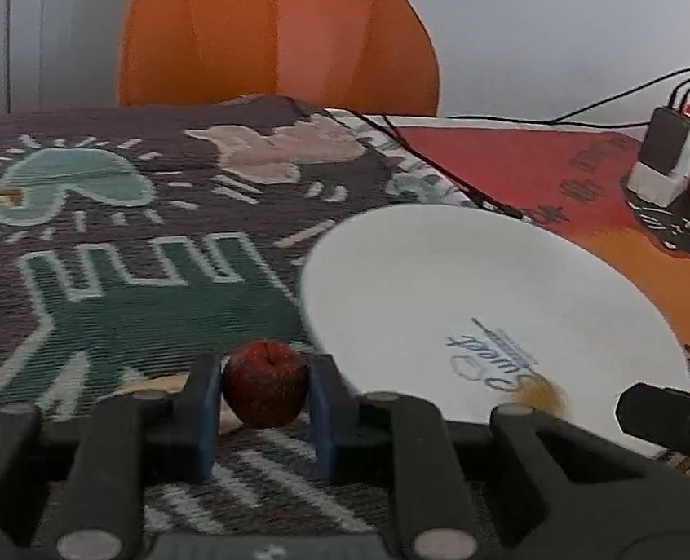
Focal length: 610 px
Input: Does the gap between the lens and the spot at (87, 182) exceed 200 mm?
Output: yes
Input: How far is the spot at (634, 301) from me, looking through this camera in millimetres?
Output: 330
Input: How far is the spot at (405, 331) from me, looking through this camera in millimetres?
Output: 316
Input: nearer the camera? the spot at (618, 147) or the spot at (254, 465)
Output: spot at (254, 465)
Input: Tell me the distance from the viewpoint to the spot at (96, 373). (Unit: millimetres)
Output: 252
